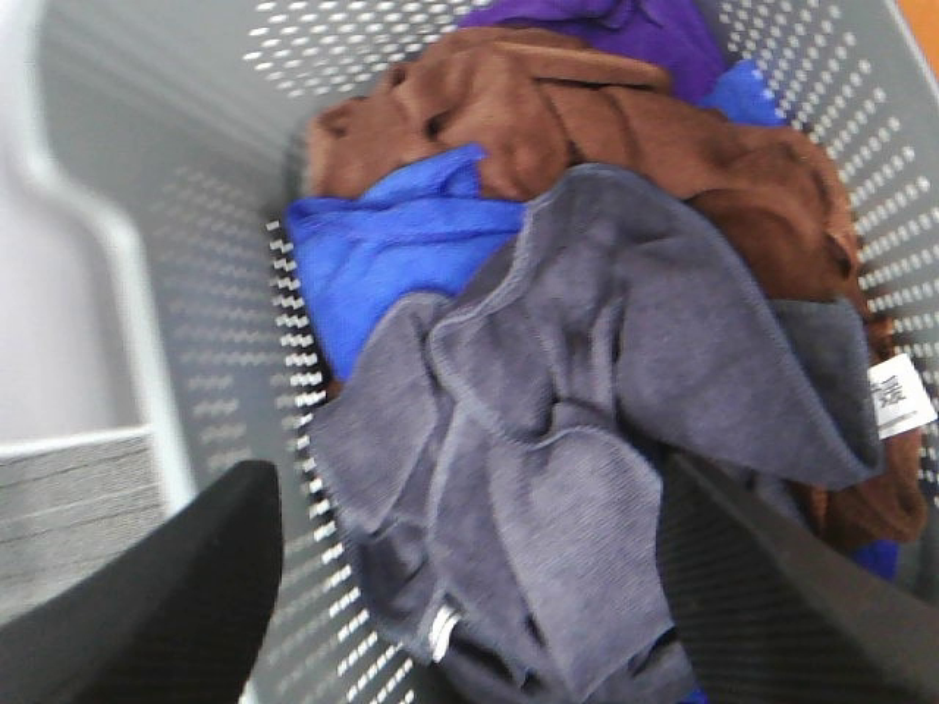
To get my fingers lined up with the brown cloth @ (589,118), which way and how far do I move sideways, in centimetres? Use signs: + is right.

5.8

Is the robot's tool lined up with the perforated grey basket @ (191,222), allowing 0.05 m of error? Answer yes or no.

No.

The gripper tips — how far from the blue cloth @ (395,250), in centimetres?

22.4

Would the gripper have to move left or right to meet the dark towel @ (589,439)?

right

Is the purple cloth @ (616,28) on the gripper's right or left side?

right

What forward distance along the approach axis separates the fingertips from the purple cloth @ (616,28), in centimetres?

28.9

